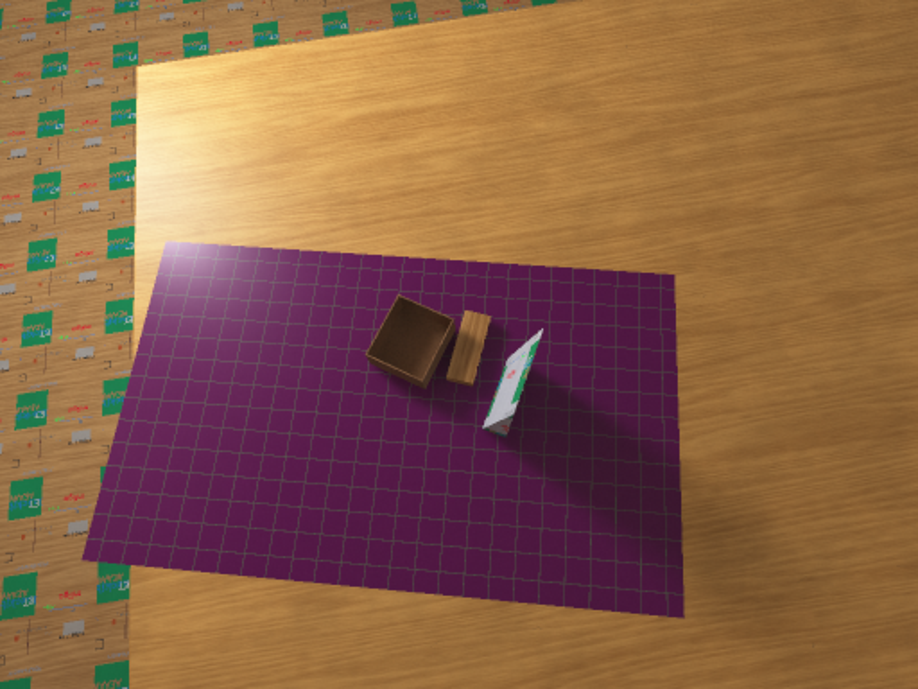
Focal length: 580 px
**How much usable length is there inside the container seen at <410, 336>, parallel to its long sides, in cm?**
7.5

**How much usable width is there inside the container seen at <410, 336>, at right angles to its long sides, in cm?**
6.7

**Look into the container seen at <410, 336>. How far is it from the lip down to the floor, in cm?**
3.5

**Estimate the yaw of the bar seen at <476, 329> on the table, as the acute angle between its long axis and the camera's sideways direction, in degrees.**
75

